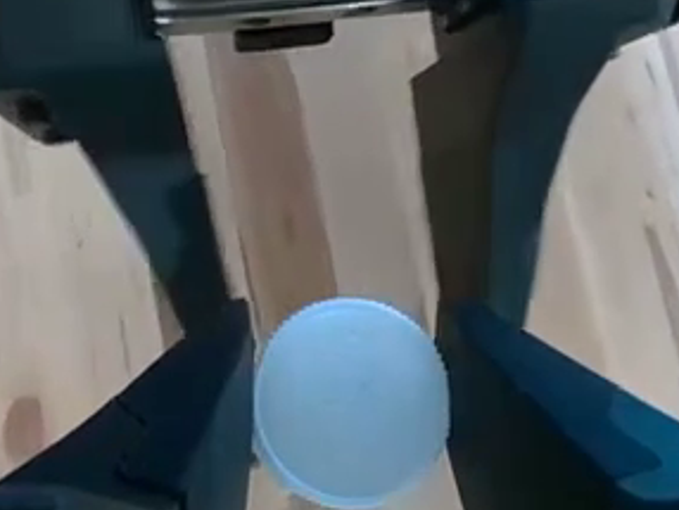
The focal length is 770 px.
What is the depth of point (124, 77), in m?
0.13
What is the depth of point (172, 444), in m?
0.07
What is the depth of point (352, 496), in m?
0.09
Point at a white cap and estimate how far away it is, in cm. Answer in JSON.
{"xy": [350, 390], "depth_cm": 9.7}
